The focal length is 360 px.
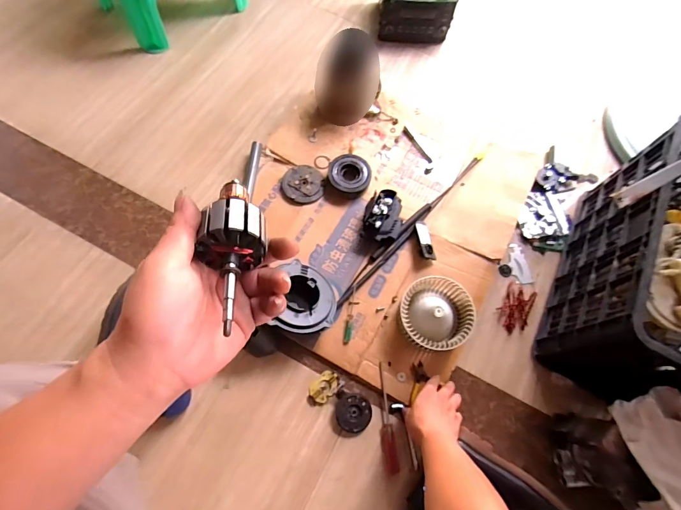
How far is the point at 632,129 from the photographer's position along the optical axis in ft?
3.23

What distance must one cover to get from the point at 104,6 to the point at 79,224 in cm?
76.9

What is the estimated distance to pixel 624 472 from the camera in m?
0.57

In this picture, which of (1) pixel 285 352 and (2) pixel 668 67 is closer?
(1) pixel 285 352

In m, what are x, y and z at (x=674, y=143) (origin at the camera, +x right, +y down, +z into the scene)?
(0.604, -0.201, 0.657)

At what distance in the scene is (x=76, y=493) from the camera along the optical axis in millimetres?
216

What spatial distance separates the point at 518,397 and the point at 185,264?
0.76 meters

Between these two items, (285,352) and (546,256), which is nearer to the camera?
(285,352)

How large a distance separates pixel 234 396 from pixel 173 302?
1.859 feet

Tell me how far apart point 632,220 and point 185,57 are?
1.19m

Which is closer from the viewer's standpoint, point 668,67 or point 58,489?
point 58,489

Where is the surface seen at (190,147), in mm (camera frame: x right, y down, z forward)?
(-390, -280, 948)

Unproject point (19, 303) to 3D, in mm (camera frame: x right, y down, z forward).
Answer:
(-667, 100, 756)

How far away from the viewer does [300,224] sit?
853mm

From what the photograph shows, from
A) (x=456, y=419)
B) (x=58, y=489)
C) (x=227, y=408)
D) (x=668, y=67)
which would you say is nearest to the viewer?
(x=58, y=489)

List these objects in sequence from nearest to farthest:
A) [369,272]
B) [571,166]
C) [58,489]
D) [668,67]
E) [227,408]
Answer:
[58,489] → [227,408] → [369,272] → [571,166] → [668,67]

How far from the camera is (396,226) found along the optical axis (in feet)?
2.67

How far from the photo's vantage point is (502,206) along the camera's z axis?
863mm

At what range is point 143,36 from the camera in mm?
1043

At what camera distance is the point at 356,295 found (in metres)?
0.79

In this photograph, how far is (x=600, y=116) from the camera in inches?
40.66

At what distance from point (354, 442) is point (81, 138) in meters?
0.98

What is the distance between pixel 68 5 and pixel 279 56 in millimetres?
692
